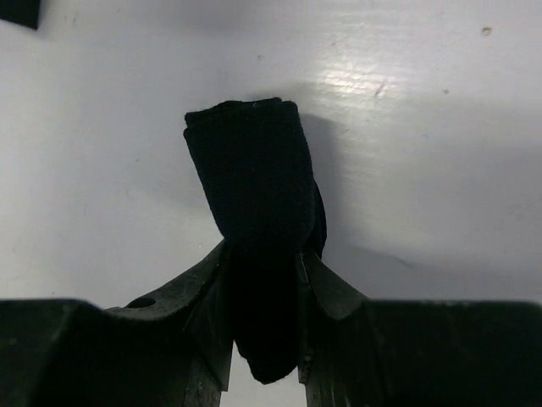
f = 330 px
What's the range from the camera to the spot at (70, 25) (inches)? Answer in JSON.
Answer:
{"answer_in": 7.5}
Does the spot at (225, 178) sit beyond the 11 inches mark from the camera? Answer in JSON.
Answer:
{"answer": false}
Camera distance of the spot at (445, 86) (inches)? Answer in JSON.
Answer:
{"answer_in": 4.9}
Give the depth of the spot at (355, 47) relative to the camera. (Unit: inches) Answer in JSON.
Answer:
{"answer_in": 5.2}
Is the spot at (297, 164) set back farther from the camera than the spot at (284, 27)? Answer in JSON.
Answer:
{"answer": false}
